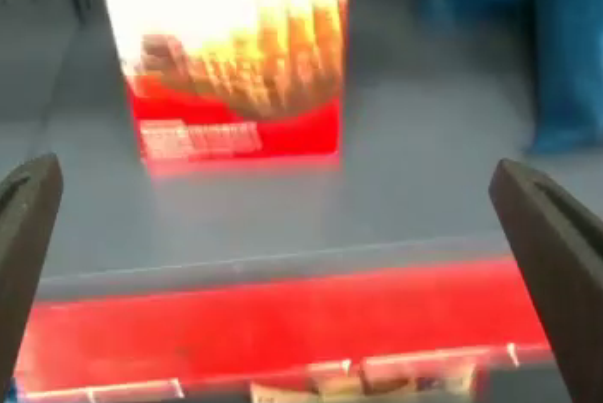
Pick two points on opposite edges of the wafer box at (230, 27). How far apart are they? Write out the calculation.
Actual span ≈ 9.8 cm
Edges: (112, 27), (345, 27)
Span in the image = 345 − 112 = 233 px
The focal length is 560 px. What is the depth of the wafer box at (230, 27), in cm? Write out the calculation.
Depth = focal length × actual span / span in the image = 560 × 9.8 / 233 = 23.6 cm
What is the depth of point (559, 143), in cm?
24.5
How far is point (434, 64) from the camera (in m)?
0.33
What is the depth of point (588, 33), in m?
0.23
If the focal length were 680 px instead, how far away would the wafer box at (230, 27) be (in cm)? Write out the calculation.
Depth = focal length × actual span / span in the image = 680 × 9.8 / 233 = 28.6 cm
